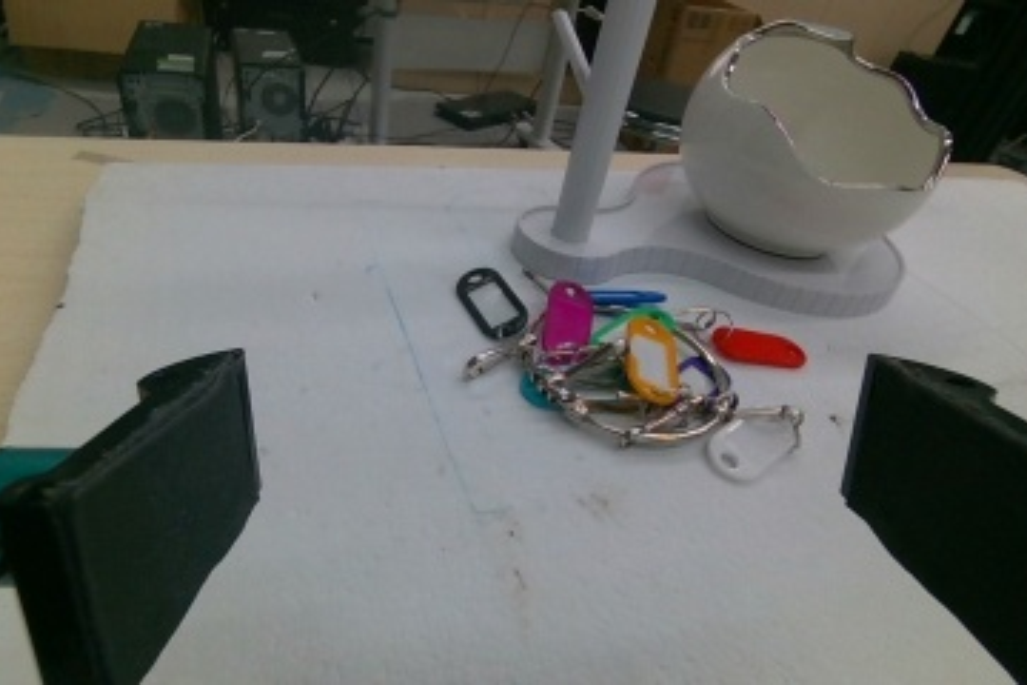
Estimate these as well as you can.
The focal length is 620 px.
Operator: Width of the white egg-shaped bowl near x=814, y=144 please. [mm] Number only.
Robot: 127
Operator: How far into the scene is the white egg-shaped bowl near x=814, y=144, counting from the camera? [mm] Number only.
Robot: 388
